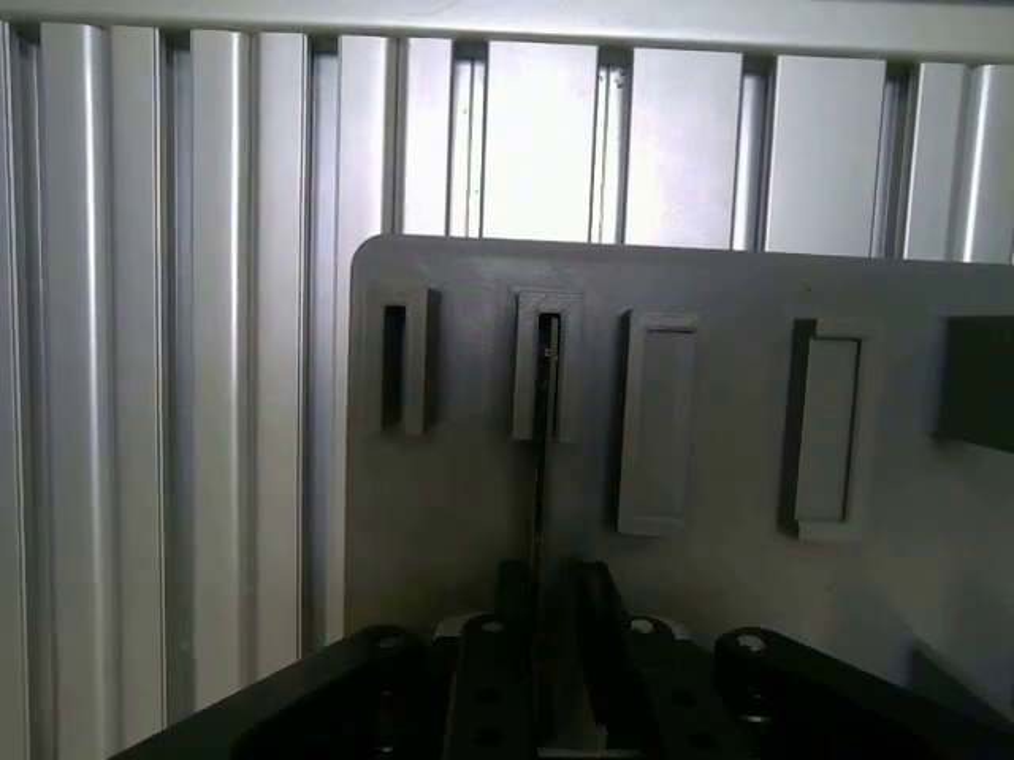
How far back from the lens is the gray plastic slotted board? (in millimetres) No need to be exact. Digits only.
170
